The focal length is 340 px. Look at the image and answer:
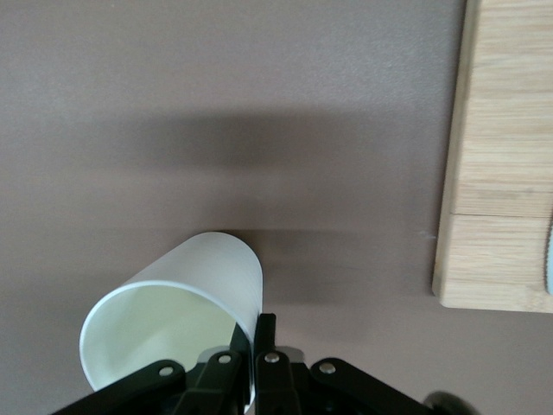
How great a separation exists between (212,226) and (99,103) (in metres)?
0.094

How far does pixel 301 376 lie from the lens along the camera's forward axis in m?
0.113

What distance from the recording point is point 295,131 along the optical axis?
180 millimetres

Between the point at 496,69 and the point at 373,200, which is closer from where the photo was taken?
the point at 496,69

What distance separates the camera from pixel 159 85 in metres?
0.182

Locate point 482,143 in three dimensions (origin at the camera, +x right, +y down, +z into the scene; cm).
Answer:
(9.8, -3.1, 16.0)

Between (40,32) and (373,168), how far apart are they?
0.196 m

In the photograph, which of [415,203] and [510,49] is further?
[415,203]

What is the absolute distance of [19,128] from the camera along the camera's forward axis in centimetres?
19.9

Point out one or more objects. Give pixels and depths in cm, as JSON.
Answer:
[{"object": "cup", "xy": [177, 321], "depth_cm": 19.1}]

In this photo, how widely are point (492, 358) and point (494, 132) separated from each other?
140 millimetres

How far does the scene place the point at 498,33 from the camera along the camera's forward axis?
0.482 ft

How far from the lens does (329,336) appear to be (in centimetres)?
21.4

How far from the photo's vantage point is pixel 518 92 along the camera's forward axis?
15.2 cm

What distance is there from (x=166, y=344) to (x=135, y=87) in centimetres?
14.1

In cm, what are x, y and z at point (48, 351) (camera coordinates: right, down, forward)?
(-17.1, 10.6, 24.7)

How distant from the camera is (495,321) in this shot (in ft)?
0.649
